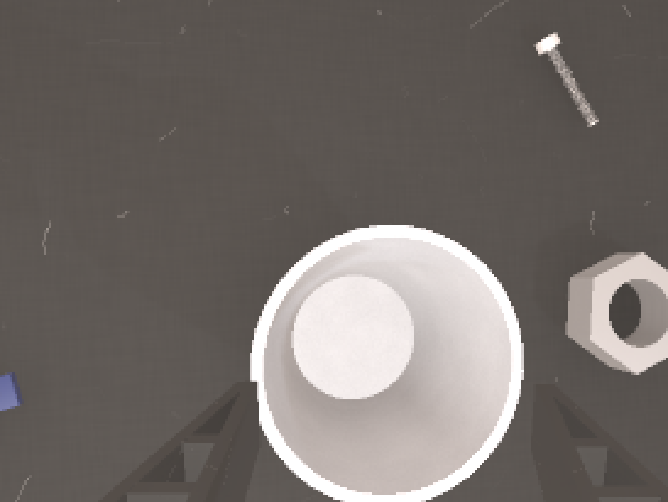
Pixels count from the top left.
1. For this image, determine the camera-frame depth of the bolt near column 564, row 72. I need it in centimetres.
26.5
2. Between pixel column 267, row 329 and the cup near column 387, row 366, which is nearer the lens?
pixel column 267, row 329
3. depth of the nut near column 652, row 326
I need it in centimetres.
26.1
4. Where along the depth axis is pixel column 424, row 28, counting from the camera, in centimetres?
26.5
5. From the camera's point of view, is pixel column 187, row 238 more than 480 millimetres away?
No
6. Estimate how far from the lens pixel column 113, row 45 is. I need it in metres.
0.254
